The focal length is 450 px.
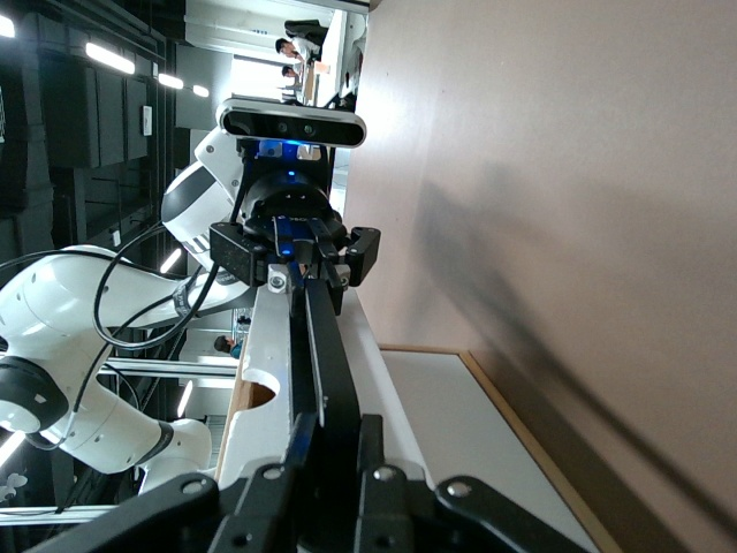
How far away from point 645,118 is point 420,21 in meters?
0.551

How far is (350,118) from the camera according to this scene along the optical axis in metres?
0.320

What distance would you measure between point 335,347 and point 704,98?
7.98 inches

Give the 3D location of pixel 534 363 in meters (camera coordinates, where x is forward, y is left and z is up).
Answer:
(0.319, -0.117, -0.061)

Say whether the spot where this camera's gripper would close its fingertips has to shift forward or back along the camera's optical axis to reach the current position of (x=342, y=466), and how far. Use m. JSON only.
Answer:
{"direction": "back", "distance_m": 0.021}

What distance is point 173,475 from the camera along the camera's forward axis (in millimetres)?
749

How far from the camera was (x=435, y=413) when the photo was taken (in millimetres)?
314

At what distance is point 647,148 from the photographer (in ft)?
0.767

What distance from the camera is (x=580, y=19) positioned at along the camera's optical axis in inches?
11.70

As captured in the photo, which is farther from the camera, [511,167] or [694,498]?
[511,167]

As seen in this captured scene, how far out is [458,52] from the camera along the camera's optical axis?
51.8 centimetres

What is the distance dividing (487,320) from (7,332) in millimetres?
531

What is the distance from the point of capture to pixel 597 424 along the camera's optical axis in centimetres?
25.3

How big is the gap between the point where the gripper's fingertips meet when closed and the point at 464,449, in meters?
0.142

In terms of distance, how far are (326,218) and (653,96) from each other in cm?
21.3

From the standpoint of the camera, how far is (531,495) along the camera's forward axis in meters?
0.247

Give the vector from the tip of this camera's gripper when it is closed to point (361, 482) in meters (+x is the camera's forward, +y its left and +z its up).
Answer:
(-0.046, -0.008, 0.006)

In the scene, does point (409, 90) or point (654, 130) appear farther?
point (409, 90)

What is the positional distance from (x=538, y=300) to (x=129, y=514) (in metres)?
0.285

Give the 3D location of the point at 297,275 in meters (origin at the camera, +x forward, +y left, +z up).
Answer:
(0.262, 0.043, 0.001)

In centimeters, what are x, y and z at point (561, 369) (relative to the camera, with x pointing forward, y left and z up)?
(29.0, -12.4, -5.9)

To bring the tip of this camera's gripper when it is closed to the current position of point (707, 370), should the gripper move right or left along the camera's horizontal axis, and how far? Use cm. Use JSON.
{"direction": "right", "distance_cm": 15.7}

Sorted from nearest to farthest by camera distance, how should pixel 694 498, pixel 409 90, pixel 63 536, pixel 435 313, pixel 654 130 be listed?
pixel 63 536 → pixel 694 498 → pixel 654 130 → pixel 435 313 → pixel 409 90

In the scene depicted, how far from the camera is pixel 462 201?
0.476 meters

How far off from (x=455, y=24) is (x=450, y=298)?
333 millimetres

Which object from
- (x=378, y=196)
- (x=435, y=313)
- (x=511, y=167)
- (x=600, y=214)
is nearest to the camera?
(x=600, y=214)

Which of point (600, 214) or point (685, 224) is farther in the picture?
point (600, 214)
